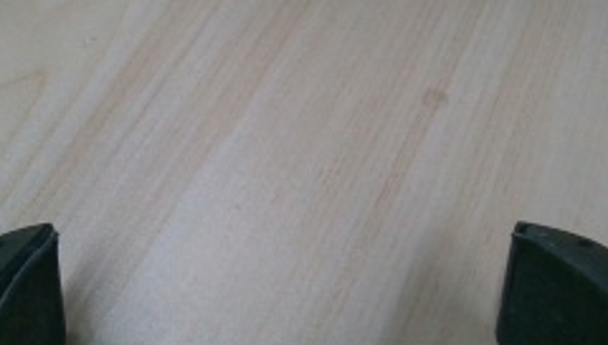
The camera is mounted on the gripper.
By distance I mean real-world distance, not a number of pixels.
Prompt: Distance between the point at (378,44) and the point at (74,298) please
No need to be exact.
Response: 96 mm

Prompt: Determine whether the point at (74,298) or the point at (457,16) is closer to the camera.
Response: The point at (74,298)

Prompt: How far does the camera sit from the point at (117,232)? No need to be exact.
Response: 109 mm

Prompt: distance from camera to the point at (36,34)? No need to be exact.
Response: 136 mm

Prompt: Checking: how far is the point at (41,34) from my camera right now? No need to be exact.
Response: 136 mm

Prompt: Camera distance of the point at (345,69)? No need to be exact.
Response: 140 mm

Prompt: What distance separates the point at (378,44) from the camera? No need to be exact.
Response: 146 mm

